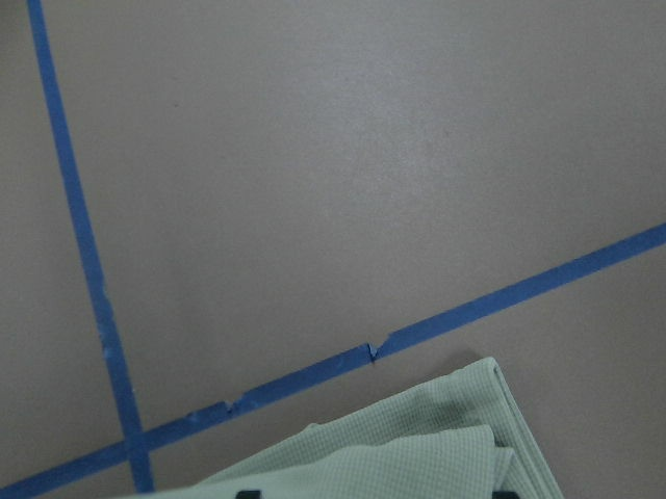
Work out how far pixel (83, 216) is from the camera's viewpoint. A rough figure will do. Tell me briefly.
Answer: Roughly 11 inches.
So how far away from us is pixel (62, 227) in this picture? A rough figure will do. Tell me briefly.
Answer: Roughly 11 inches.
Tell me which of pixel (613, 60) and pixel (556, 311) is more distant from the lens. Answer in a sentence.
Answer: The farther one is pixel (613, 60).
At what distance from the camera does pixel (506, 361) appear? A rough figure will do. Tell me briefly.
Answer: Looks like 9 inches.
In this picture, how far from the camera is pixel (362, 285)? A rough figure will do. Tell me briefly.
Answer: 10 inches from the camera.
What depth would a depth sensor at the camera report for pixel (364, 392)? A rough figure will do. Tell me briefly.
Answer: Close to 9 inches.
